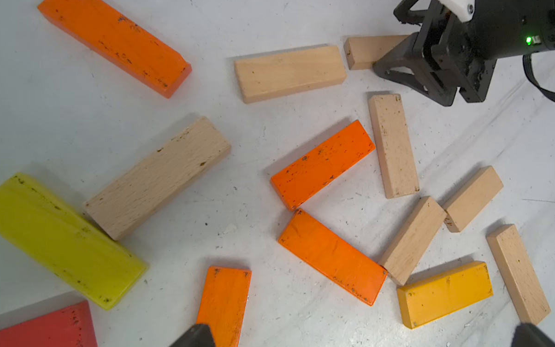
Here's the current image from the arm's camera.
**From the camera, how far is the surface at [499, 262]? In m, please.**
around 0.269 meters

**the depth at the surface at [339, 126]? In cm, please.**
around 27.3 centimeters

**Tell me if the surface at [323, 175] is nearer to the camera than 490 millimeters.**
yes

